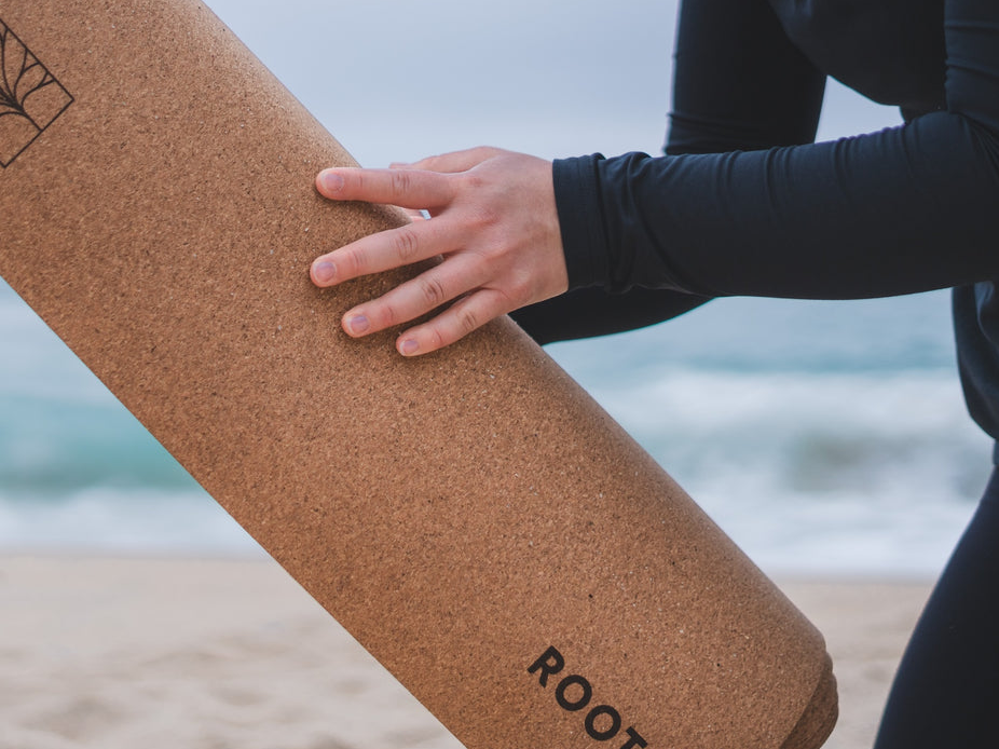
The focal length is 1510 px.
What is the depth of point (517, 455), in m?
0.90
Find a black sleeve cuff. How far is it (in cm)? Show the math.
Position in the image: (580, 220)
Edge pixels: (575, 158), (587, 286)
Span in pixels = √((587 − 575)² + (286 − 158)²) = 129 px
Physical span ≈ 7.2 cm
Depth = focal length × physical span ÷ span in pixels = 1510 × 7.2 ÷ 129 = 84.3 cm
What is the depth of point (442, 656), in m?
0.90
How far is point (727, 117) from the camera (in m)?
1.14
